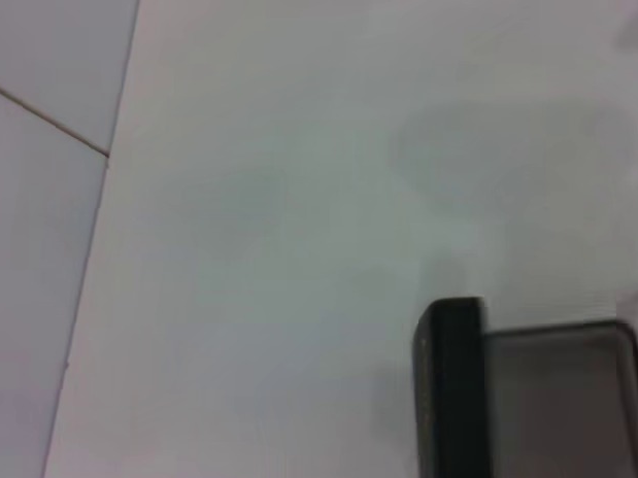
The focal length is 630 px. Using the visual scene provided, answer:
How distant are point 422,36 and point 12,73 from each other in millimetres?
233

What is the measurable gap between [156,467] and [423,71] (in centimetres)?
24.9

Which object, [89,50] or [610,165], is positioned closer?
[610,165]

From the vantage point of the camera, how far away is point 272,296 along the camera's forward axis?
32.9cm

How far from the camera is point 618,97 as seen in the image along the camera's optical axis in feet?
0.913

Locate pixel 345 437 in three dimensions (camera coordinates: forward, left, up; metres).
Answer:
(0.284, -0.012, -0.090)

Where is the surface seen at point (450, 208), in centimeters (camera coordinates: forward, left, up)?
(29.8, -6.2, 1.4)

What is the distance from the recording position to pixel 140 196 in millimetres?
404

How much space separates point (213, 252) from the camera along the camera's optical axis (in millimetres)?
359

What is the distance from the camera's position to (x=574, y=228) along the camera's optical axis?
268 mm

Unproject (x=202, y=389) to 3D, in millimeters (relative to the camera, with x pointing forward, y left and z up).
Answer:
(330, 61, -80)

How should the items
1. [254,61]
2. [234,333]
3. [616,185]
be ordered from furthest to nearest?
[254,61]
[234,333]
[616,185]

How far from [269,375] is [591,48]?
217 mm

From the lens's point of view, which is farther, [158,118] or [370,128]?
[158,118]

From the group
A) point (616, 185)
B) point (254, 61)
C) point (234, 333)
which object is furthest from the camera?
point (254, 61)

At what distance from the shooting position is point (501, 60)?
0.313 metres

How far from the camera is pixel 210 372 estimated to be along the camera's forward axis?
0.331 meters

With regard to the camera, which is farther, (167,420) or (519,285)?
(167,420)

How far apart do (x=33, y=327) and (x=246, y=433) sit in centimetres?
14.6

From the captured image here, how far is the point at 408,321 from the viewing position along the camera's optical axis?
0.946 ft

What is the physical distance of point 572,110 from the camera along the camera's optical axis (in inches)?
11.28

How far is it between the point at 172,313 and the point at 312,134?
12.9 cm

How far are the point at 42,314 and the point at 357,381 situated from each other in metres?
0.196
